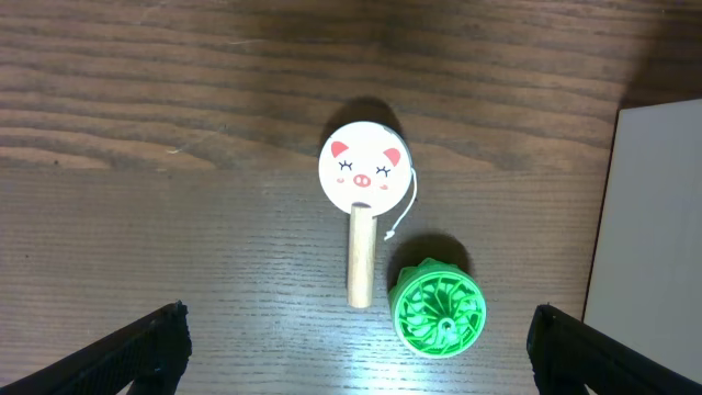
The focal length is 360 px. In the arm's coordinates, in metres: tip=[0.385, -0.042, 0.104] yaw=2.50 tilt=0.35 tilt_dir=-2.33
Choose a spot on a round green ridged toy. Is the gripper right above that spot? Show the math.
Round green ridged toy: at (437, 301)
Spot straight below the gripper: (343, 234)
Gap right in the picture ≈ 0.050 m
Gap up in the picture ≈ -0.030 m
Picture right, in the arm's axes = (cos(yaw), sin(yaw)) = (cos(2.50), sin(2.50)) = (-0.801, 0.598)
Picture up, in the arm's axes = (-sin(yaw), cos(yaw)) = (-0.598, -0.801)
Move = gap right × picture right + gap up × picture up = 0.050 × (-0.801, 0.598) + (-0.030) × (-0.598, -0.801) = (-0.022, 0.054) m
New position = tip + move = (0.385, -0.042) + (-0.022, 0.054) = (0.363, 0.012) m
Distance to move = √((-0.022)² + 0.054²) = 0.058 m
Lined up (within 0.02 m)? 0.058 ≥ 0.02, so no
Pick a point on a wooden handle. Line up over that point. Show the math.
Wooden handle: at (364, 224)
Spot straight below the gripper: (343, 234)
Gap right in the picture ≈ 0.010 m
Gap up in the picture ≈ 0.010 m
Picture right, in the arm's axes = (cos(yaw), sin(yaw)) = (cos(2.50), sin(2.50)) = (-0.801, 0.598)
Picture up, in the arm's axes = (-sin(yaw), cos(yaw)) = (-0.598, -0.801)
Move = gap right × picture right + gap up × picture up = 0.010 × (-0.801, 0.598) + 0.010 × (-0.598, -0.801) = (-0.014, -0.002) m
New position = tip + move = (0.385, -0.042) + (-0.014, -0.002) = (0.371, -0.044) m
Distance to move = √((-0.014)² + (-0.002)²) = 0.014 m
Already lined up (within 0.02 m)? 0.014 < 0.02, so yes
